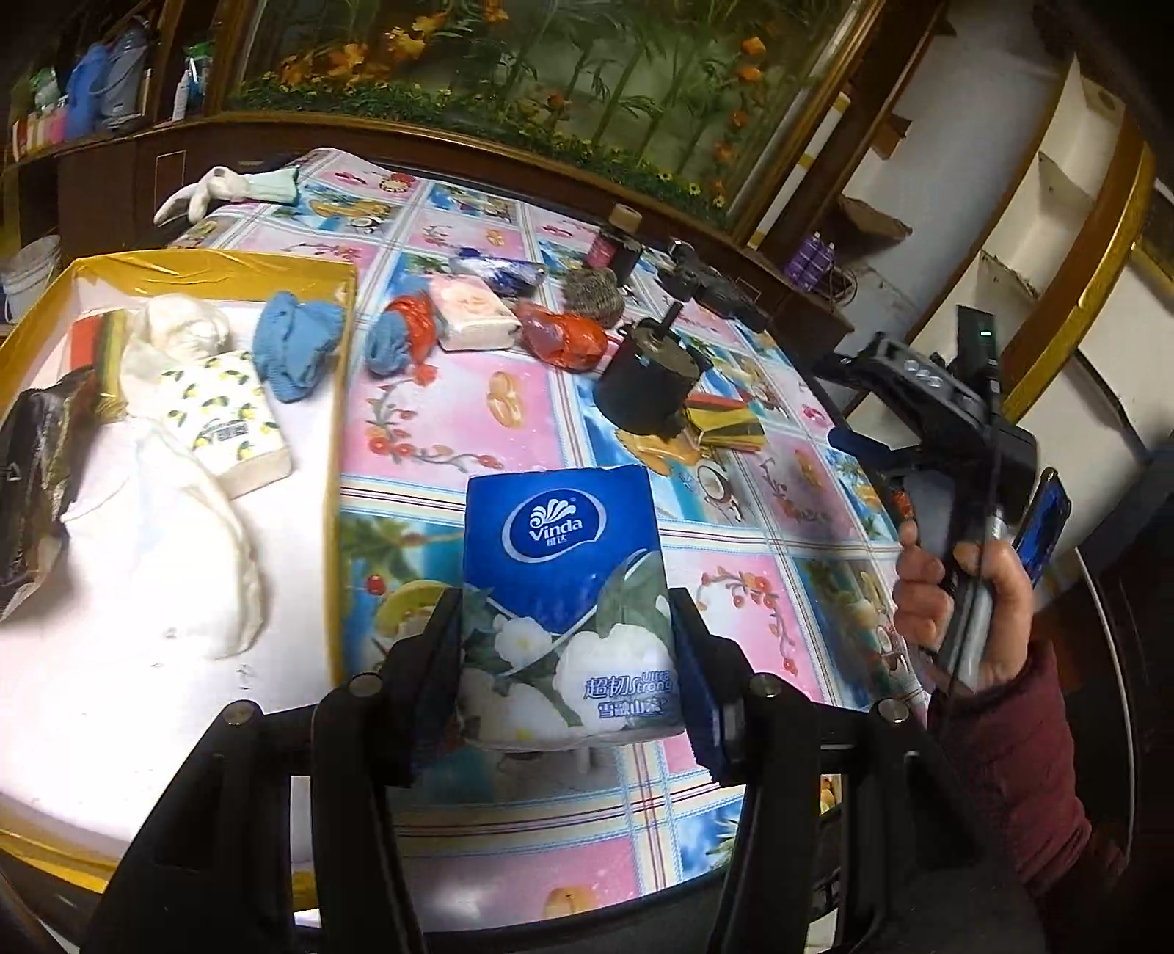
Q1. If you measured from the camera, would the blue Vinda tissue pack at column 566, row 587 or the lemon-print tissue pack at column 228, row 418 be closer?
A1. the blue Vinda tissue pack

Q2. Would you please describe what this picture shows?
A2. A black gripper holds a packet above a table with a patterned cover, where a shallow tray and various small items are laid out, while a person's hand holds another black device at the right.

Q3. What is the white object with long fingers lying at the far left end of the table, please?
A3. It is a glove.

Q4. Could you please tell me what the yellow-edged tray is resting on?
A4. The tray is resting on a table with a colourful patterned cover.

